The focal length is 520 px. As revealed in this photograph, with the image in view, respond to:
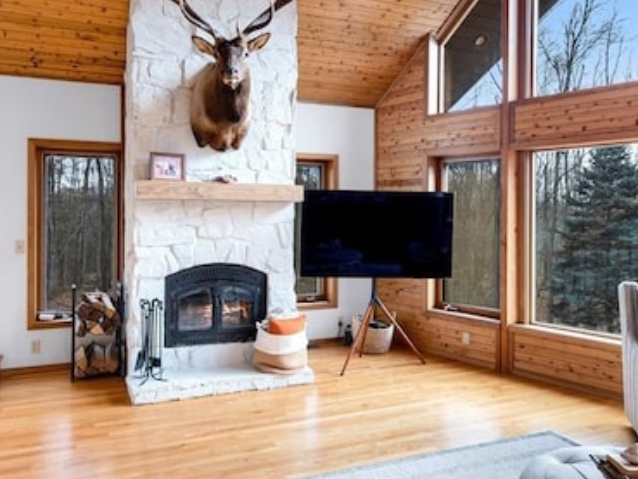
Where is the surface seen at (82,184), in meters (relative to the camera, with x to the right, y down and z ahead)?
(-2.23, -0.52, 4.67)

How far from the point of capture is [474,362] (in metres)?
5.11

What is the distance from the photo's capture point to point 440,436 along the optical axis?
335cm

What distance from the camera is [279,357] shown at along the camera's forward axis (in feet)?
13.9

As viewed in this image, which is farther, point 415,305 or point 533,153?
point 415,305

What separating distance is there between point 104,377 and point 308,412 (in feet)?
6.09

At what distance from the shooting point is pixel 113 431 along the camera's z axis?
3227 millimetres

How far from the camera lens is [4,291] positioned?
4.32m

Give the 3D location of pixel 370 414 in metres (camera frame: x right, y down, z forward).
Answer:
(0.34, 1.20, 3.69)

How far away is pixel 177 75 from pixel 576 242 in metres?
3.61

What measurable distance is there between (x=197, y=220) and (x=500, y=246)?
2788 mm

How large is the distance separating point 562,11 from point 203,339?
165 inches

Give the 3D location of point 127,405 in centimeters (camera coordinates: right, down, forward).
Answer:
(-139, 119, 368)

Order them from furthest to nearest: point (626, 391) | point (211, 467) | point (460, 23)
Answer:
point (460, 23)
point (626, 391)
point (211, 467)

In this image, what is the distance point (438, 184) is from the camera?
5560mm

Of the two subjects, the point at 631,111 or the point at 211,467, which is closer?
the point at 211,467

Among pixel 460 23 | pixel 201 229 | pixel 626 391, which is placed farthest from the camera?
pixel 460 23

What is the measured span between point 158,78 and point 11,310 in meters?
2.40

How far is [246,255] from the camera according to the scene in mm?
4424

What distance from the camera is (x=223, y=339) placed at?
4376 mm

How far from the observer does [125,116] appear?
4.58m

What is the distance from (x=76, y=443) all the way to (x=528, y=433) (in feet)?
9.13
